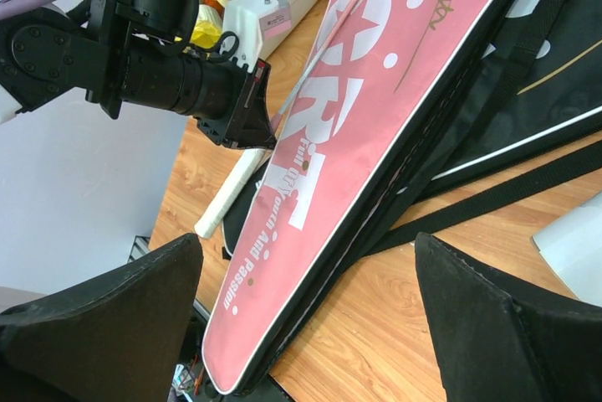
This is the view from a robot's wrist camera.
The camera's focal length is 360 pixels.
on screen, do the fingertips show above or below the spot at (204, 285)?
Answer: above
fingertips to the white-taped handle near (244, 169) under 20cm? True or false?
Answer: false
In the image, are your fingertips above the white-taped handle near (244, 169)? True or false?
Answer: false
